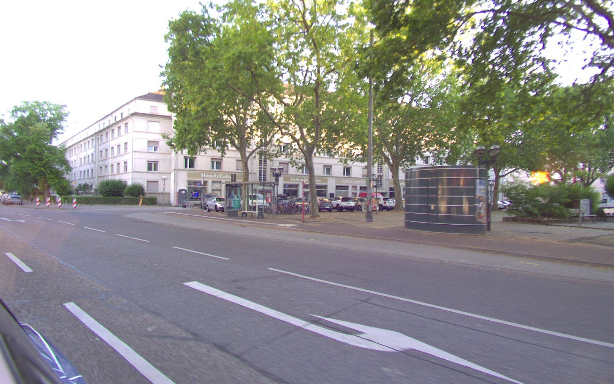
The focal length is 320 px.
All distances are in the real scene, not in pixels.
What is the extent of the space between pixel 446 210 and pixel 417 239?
5.89ft

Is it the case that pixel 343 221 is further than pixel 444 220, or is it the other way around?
pixel 343 221

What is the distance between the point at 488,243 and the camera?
36.8 feet

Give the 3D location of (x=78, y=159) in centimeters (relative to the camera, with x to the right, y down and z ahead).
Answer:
(-5366, -743, 7665)

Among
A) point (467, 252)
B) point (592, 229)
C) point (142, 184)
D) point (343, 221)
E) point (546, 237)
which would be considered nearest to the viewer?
point (467, 252)

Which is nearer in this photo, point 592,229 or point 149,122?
point 592,229

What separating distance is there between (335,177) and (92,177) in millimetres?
49963

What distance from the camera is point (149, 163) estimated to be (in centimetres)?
4922

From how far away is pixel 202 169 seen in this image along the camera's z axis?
43666 mm

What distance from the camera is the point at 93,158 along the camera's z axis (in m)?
64.9

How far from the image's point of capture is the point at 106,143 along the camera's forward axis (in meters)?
59.4

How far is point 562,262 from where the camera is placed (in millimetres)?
8521

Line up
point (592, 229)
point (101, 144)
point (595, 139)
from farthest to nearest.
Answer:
point (101, 144) > point (595, 139) > point (592, 229)

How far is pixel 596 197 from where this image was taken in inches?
809

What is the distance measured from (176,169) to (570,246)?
4101 cm

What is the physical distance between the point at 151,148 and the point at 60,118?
18850 millimetres

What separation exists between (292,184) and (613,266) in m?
42.5

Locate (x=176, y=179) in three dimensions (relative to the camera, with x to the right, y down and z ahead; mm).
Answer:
(-16651, -1524, 42189)

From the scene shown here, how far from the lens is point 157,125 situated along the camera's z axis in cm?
5000

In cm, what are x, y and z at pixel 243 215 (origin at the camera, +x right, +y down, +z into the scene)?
(-425, 172, 2316)

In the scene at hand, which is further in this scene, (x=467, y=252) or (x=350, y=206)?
(x=350, y=206)

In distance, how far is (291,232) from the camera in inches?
612

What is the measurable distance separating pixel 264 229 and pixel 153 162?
128 ft
